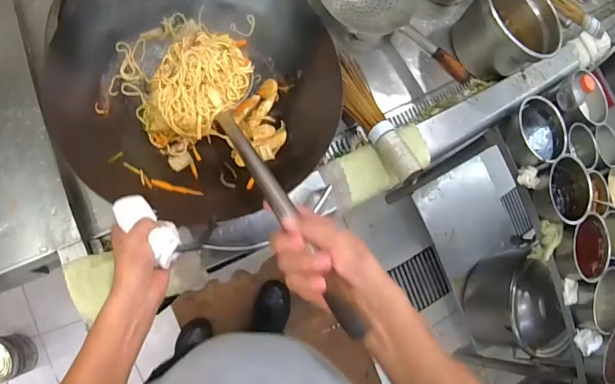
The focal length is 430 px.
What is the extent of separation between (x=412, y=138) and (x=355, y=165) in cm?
13.6

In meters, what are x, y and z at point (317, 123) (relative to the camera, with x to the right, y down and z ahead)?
(0.016, -0.102, 0.640)

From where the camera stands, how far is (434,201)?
62.54 inches

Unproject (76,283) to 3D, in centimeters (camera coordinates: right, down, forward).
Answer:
(-39.1, 16.9, 66.1)

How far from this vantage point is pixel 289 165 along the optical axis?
2.060 feet

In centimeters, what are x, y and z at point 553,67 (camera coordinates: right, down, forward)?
(71.5, -31.5, 103.9)

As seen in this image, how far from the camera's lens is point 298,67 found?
68.2 cm

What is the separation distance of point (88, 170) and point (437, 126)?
0.691 meters

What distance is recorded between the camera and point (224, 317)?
154.9 centimetres

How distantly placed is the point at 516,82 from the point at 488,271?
0.702 m

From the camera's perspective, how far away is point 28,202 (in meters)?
0.671

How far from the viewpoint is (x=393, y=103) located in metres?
0.919

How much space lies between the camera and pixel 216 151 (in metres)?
0.658

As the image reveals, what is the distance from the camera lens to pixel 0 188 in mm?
667

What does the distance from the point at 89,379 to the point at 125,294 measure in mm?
106

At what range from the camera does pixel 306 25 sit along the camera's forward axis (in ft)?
2.149
